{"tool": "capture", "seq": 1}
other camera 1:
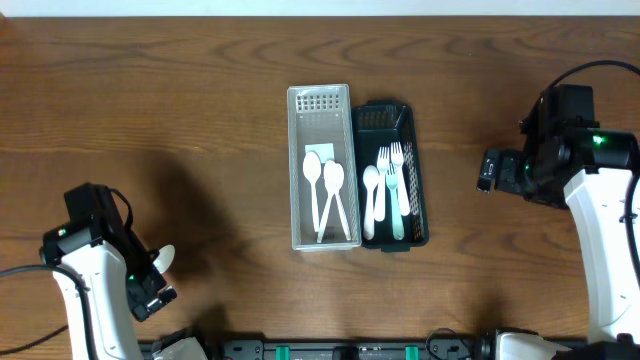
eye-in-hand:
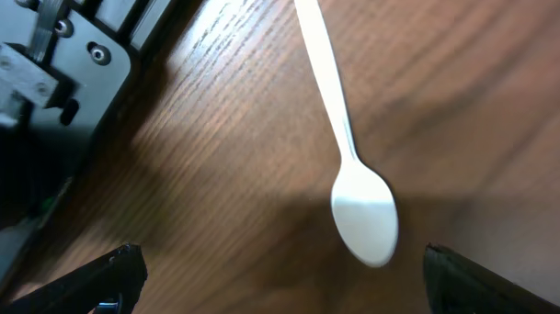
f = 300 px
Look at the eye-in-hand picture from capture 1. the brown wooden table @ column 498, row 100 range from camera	17 centimetres
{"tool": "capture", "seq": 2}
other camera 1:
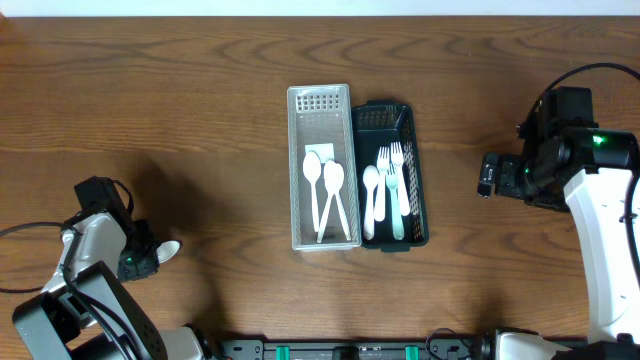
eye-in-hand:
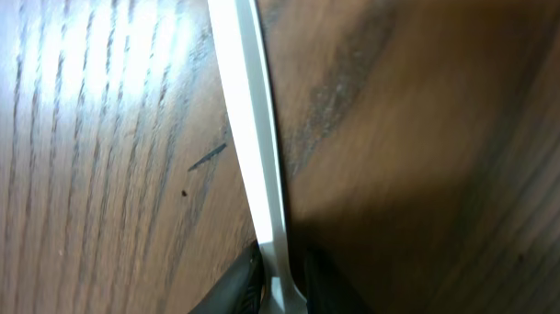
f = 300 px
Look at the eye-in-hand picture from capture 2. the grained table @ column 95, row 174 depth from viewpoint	9 centimetres
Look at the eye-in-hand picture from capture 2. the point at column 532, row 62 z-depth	8 centimetres
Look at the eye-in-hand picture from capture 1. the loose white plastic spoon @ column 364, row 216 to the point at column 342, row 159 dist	4 centimetres
